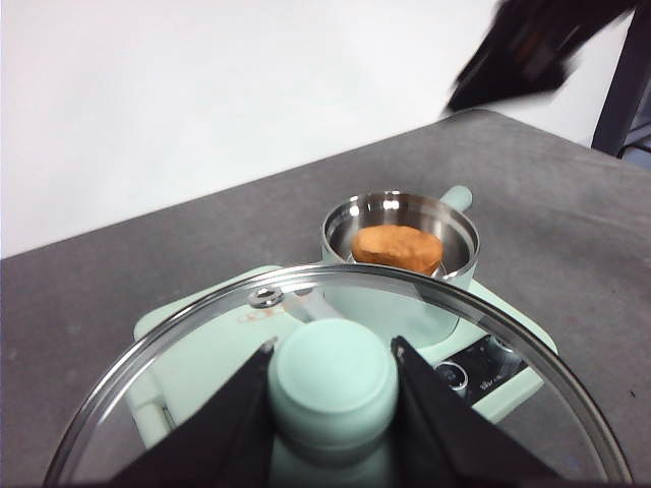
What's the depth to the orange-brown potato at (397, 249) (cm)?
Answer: About 46.6 centimeters.
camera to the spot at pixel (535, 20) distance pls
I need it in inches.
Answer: About 12.8 inches.
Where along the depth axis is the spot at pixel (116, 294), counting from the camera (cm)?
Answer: About 59.5 centimeters.
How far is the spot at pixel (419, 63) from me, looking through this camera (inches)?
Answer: About 36.8 inches.
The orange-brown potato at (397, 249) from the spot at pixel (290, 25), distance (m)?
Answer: About 0.461 meters.
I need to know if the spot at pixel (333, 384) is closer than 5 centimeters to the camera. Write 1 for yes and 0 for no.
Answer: 0
